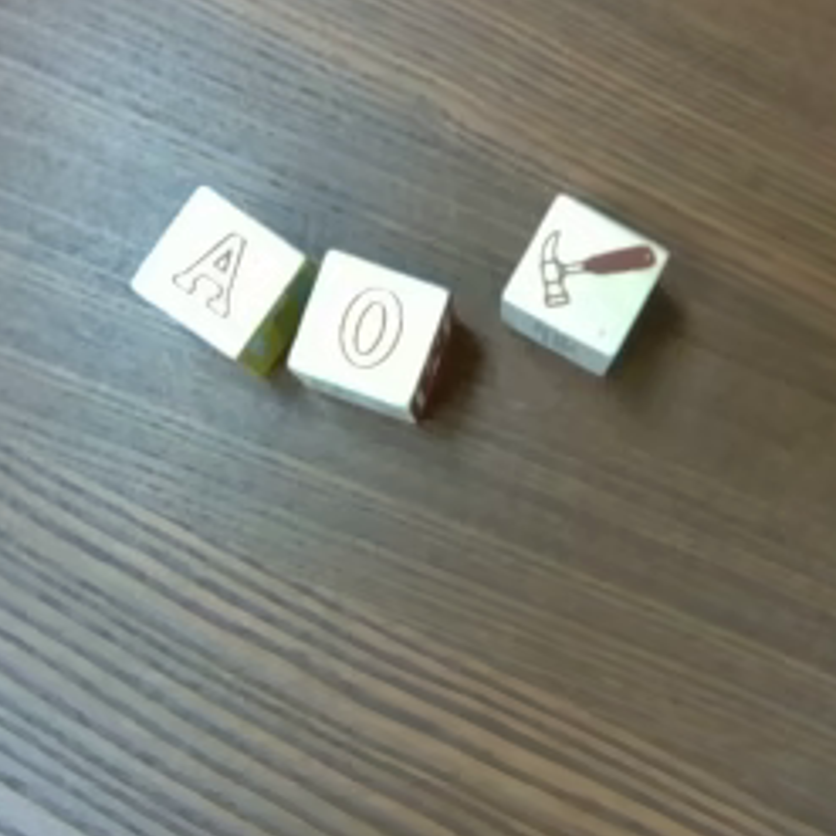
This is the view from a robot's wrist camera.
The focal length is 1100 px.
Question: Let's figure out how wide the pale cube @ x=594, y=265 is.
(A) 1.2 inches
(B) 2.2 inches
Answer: A

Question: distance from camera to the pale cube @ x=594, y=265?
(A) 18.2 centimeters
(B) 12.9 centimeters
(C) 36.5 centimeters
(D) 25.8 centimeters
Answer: D

